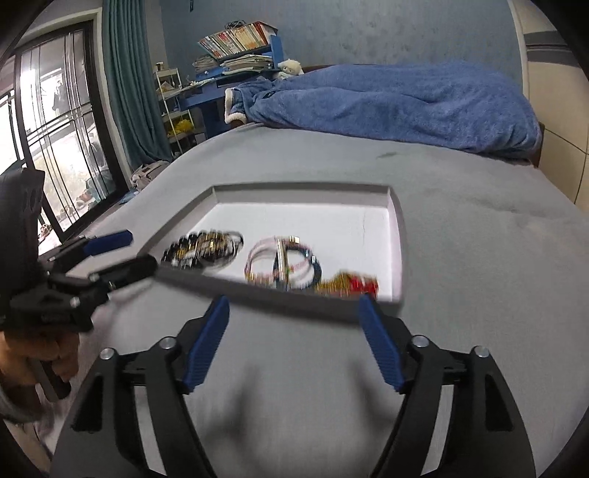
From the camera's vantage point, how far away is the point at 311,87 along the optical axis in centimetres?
97.3

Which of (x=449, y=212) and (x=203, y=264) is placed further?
(x=449, y=212)

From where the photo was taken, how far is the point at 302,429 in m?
0.112

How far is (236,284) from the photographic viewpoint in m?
0.187

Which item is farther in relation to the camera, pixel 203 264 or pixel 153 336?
pixel 203 264

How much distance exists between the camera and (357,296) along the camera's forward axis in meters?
0.156

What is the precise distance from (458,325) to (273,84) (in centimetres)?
134.4

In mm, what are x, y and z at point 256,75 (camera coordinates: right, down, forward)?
(-213, -1000, 1090)

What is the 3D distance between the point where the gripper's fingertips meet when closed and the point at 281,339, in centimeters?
6.4

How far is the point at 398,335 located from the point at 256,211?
0.961 ft

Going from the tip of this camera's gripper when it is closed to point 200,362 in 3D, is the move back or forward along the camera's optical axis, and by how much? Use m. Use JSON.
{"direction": "back", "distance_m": 0.057}

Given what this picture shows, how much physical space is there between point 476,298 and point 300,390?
187 millimetres

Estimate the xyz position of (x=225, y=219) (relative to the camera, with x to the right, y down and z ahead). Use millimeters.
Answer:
(-102, -34, 340)

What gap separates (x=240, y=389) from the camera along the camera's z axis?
0.461ft

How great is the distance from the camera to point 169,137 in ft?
5.930

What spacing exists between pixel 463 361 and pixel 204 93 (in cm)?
177.9

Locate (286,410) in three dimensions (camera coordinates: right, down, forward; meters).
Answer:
(-0.003, 0.117, 0.125)

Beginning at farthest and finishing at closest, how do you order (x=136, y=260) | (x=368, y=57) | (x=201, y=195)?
(x=368, y=57) → (x=201, y=195) → (x=136, y=260)

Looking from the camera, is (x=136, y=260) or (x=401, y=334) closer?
(x=401, y=334)

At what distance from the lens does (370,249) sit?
241 mm

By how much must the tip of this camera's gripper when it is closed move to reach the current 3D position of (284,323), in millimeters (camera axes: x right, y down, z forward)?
(-7, 35, 57)

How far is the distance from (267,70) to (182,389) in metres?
1.587

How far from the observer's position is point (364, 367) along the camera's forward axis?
144mm

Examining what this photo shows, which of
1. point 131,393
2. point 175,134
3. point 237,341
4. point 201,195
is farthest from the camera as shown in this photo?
point 175,134

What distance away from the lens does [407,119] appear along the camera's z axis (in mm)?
667

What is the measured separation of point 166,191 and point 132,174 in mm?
1473

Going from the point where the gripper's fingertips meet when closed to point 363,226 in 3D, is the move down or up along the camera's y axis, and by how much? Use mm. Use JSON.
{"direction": "up", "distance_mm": 55}
